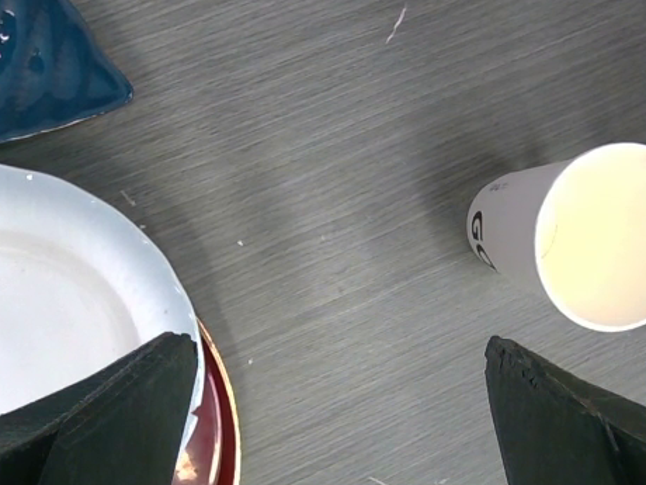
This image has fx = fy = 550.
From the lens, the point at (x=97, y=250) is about 29 cm away.
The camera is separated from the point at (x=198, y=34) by 32 cm.
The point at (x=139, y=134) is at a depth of 32 cm.
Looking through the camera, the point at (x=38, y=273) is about 30 cm away.
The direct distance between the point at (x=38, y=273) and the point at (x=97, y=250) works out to 4 cm.
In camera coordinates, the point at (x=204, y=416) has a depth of 32 cm.
